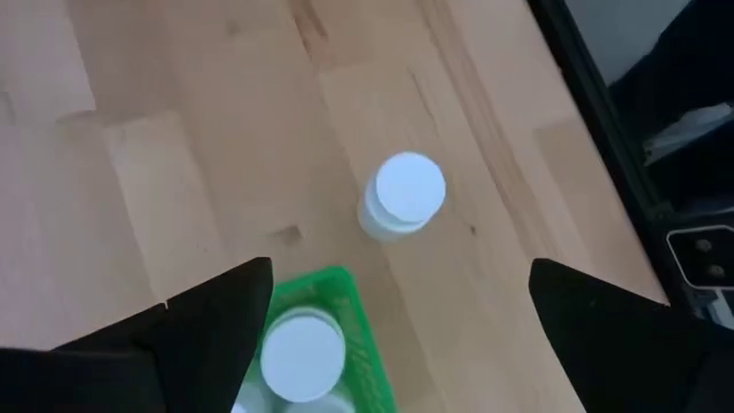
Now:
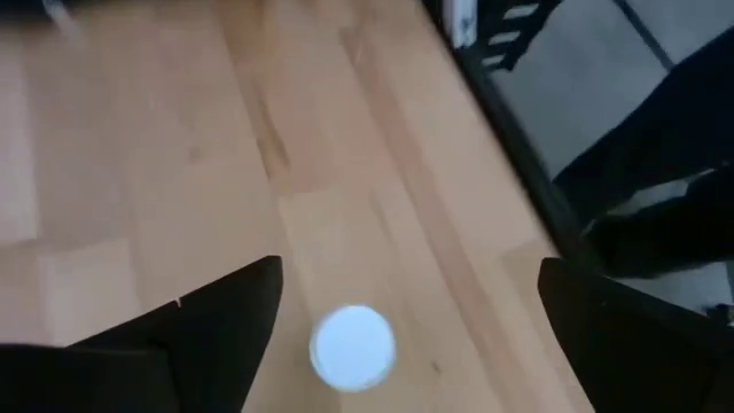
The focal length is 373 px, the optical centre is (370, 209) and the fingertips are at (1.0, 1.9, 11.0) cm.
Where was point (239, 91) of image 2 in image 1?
out of view
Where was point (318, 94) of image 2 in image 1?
out of view
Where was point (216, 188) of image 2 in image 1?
[256, 64]
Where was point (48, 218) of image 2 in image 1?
[100, 93]
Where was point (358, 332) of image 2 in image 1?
[415, 173]
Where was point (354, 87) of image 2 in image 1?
out of view
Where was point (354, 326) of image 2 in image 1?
[412, 168]
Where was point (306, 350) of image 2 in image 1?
[352, 209]
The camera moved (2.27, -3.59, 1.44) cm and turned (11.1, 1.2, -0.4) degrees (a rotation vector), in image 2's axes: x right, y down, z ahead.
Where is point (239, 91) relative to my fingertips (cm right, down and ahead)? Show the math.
Match in image 1: out of view, so can't triangulate
Estimated depth ≈ 28.7 cm
Right of the camera ≈ -10.2 cm
Down from the camera ≈ -9.2 cm
Offset = (right, down, depth) − fingertips = (-10.2, -9.2, 28.7) − (1.0, 1.9, 11.0) = (-11.2, -11.1, 17.7) cm
Would the fingertips close on that exact spot? no
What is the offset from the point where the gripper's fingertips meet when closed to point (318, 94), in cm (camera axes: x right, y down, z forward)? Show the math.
Match in image 1: out of view, so can't triangulate
Estimated depth ≈ 29.7 cm
Right of the camera = (x − centre x) × depth ÷ focal length = (318 − 370) × 29.7 ÷ 373 = -4.1 cm
Down from the camera = (y − centre y) × depth ÷ focal length = (94 − 209) × 29.7 ÷ 373 = -9.2 cm
Offset = (right, down, depth) − fingertips = (-4.1, -9.2, 29.7) − (1.0, 1.9, 11.0) = (-5.1, -11.1, 18.7) cm
Would the fingertips close on that exact spot? no
